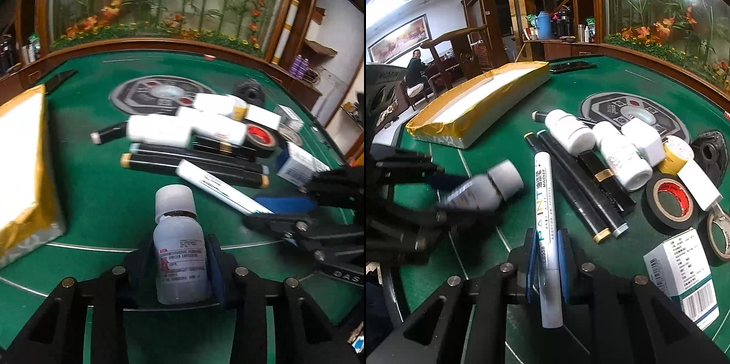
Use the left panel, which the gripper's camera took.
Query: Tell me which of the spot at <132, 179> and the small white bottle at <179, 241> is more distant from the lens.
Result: The spot at <132, 179>
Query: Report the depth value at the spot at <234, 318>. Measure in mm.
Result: Roughly 93 mm
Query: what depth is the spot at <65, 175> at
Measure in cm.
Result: Roughly 15 cm
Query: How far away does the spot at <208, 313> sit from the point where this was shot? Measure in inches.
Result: Roughly 4 in
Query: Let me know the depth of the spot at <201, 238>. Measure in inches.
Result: Roughly 4 in
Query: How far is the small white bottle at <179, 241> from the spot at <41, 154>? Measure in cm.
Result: Roughly 12 cm
